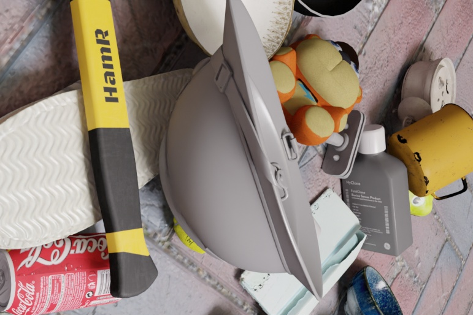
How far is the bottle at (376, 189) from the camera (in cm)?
77.0
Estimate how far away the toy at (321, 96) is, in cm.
62.6
